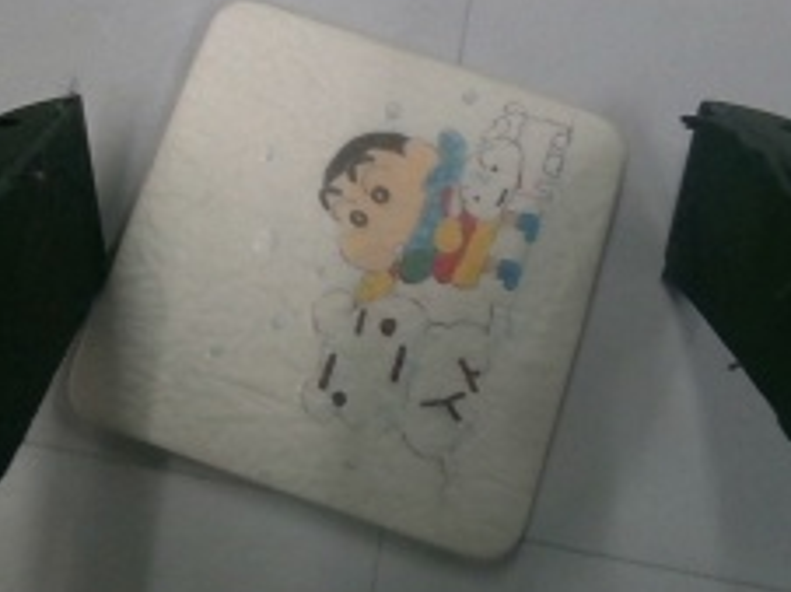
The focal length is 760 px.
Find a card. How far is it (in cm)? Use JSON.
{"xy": [334, 331], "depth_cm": 10.0}
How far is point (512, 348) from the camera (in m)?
0.099
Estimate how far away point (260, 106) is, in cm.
10.4
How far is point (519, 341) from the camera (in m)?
0.100
